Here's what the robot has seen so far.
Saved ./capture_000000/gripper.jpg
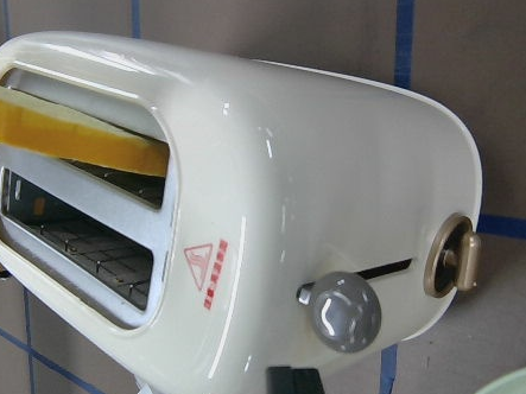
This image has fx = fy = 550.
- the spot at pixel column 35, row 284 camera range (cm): 26
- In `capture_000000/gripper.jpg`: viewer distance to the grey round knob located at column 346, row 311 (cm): 17
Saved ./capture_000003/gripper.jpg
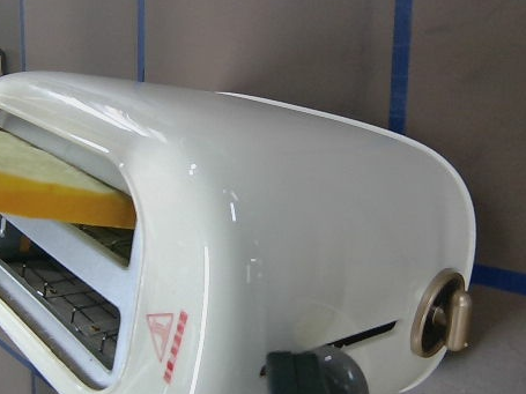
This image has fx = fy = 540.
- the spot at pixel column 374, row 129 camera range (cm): 28
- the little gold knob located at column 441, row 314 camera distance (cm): 23
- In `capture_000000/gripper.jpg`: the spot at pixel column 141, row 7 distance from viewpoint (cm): 45
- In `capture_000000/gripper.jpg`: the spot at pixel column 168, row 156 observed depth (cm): 22
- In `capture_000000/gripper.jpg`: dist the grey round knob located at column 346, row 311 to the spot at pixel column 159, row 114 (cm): 9
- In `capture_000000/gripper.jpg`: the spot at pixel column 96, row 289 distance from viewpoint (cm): 24
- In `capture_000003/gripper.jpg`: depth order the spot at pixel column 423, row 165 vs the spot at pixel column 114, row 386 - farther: spot at pixel column 423, row 165
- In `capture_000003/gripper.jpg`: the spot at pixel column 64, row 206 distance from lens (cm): 18
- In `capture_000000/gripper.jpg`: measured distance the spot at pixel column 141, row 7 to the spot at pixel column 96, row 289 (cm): 29
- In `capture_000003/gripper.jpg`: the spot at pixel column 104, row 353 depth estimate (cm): 21
